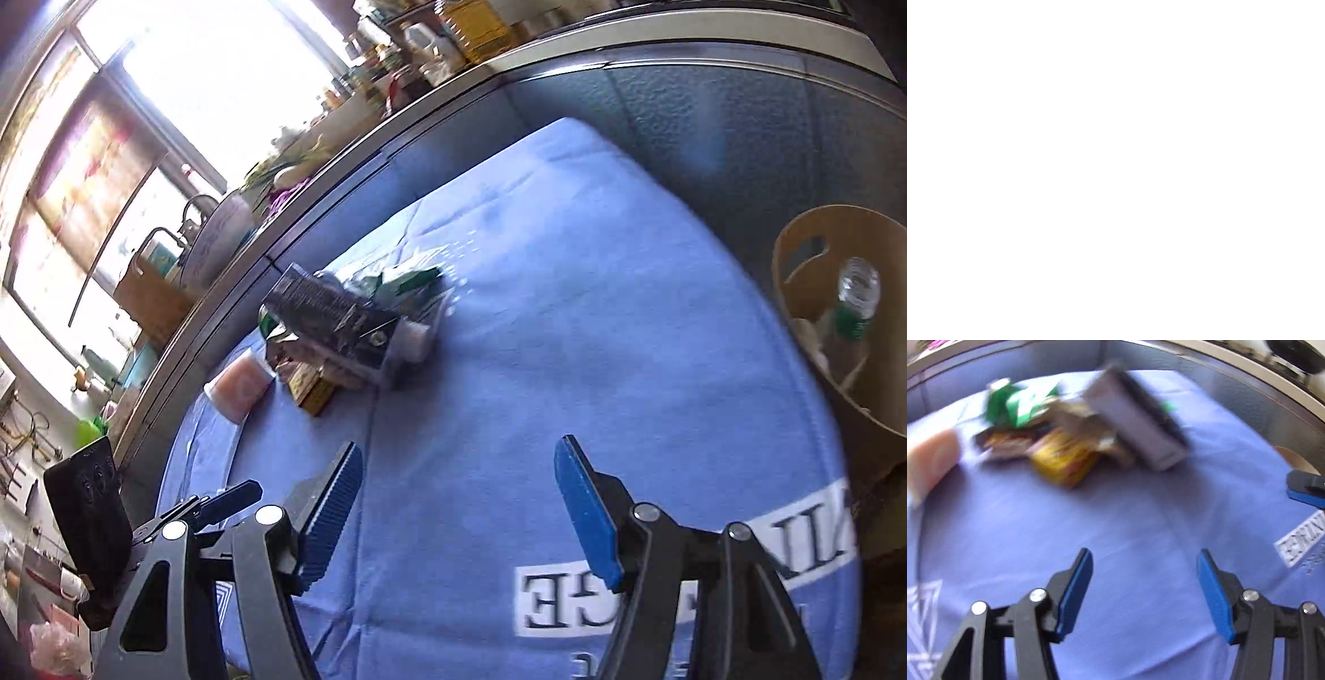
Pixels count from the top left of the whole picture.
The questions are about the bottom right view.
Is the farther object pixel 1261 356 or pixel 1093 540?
pixel 1261 356

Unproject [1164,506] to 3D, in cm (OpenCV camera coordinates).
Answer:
(4.7, -0.3, 20.6)

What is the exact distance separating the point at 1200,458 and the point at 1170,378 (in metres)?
0.28

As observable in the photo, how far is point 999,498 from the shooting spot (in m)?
0.19

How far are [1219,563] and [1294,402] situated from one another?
24.43 inches

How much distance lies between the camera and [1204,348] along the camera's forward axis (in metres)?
0.50

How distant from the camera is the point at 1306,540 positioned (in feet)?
0.66

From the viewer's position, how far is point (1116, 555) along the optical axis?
172 mm

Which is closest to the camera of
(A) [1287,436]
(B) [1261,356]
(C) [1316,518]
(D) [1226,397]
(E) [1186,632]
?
(E) [1186,632]

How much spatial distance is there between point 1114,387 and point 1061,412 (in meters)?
0.05

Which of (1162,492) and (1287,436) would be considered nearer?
(1162,492)

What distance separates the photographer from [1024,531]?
174 millimetres

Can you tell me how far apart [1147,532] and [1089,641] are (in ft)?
0.34

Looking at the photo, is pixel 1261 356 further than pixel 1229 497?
Yes

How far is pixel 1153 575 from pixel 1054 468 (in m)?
0.13

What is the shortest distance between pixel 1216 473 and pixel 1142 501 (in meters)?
0.11

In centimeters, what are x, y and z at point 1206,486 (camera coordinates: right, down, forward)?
(10.3, -2.7, 22.8)

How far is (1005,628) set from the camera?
0.07 metres

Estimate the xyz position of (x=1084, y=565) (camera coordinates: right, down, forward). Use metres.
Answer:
(-0.016, 0.027, 0.105)

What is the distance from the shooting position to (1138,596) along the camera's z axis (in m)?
0.15

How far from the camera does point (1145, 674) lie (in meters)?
0.12

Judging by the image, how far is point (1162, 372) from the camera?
0.43 metres

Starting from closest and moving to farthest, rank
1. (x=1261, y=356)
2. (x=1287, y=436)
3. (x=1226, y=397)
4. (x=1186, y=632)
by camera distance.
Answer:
(x=1186, y=632) < (x=1287, y=436) < (x=1226, y=397) < (x=1261, y=356)
